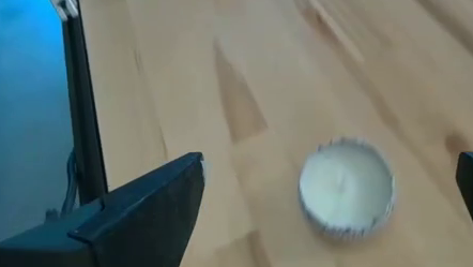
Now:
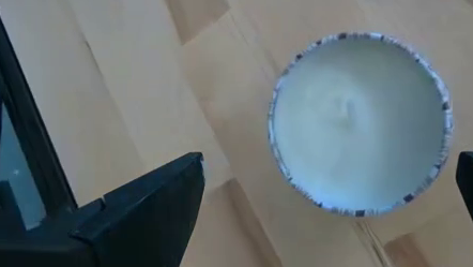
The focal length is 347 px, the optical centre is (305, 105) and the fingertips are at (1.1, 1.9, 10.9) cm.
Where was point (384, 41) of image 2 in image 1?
[364, 145]
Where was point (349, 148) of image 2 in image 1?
[341, 201]
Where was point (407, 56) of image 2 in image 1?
[375, 154]
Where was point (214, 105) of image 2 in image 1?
[249, 183]
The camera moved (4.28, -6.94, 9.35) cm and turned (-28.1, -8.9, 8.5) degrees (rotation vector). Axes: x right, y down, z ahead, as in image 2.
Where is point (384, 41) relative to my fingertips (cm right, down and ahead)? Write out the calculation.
Match in image 1: (364, 145)
Lens distortion: small
With the camera's turn undone = (364, 145) rotated by (28.1, 8.9, -8.5) degrees = (421, -49)
Shift in y = -49 - 41 = -90 px
Pixels from centre = -49 - 105 = -154 px
Depth = (focal length · move down - pixels from centre · move ahead) / shift = (347 · (-6.94) - (-154) · 9.35) / (-90) = (-2408.18 - (-1439.9)) / (-90) = -968.28 / (-90) = 10.8 cm
Right of the camera = (x - centre x) · depth / focal length = (384 - 305) · 10.8 / 347 = 2.5 cm
Down from the camera = (y - centre y) · depth / focal length = (41 - 105) · 10.8 / 347 = -2.0 cm
From the fingertips = (right, down, depth) - fingertips = (2.5, -2.0, 10.8) - (1.1, 1.9, 10.9) = (1.4, -3.9, -0.1) cm
Is that point where the fingertips would close? no
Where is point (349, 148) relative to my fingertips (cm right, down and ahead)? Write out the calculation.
Match in image 1: (341, 201)
Lens distortion: small
With the camera's turn undone = (341, 201) rotated by (28.1, 8.9, -8.5) degrees = (398, 17)
Shift in y = 17 - 148 = -131 px
Pixels from centre = 17 - 105 = -88 px
Depth = (focal length · move down - pixels from centre · move ahead) / shift = (347 · (-6.94) - (-88) · 9.35) / (-131) = (-2408.18 - (-822.8)) / (-131) = -1585.38 / (-131) = 12.1 cm
Right of the camera = (x - centre x) · depth / focal length = (349 - 305) · 12.1 / 347 = 1.5 cm
Down from the camera = (y - centre y) · depth / focal length = (148 - 105) · 12.1 / 347 = 1.5 cm
From the fingertips = (right, down, depth) - fingertips = (1.5, 1.5, 12.1) - (1.1, 1.9, 10.9) = (0.4, -0.4, 1.2) cm
Is that point where the fingertips would close? maybe
